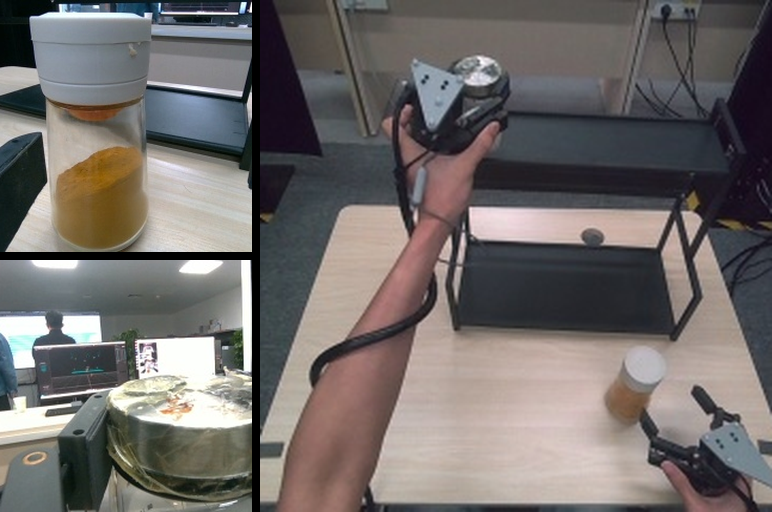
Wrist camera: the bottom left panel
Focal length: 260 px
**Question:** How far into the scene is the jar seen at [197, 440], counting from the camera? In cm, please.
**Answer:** about 6.1 centimeters

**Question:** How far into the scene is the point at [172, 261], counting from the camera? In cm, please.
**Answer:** about 347.6 centimeters

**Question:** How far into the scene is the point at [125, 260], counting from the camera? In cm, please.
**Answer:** about 338.3 centimeters

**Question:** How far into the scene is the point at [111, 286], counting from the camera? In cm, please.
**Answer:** about 412.2 centimeters

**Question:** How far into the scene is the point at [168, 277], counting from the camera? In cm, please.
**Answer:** about 392.1 centimeters

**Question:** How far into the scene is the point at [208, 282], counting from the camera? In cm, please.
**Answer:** about 415.4 centimeters

